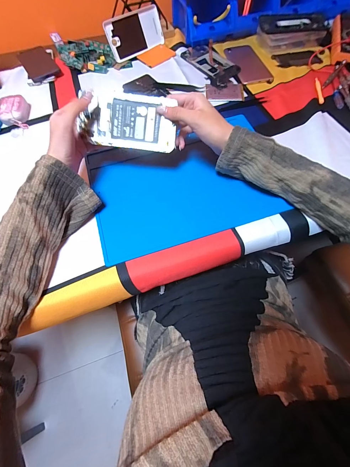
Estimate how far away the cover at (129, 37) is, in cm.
52.3
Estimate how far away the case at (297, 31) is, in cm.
53.3
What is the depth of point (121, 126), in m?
0.31
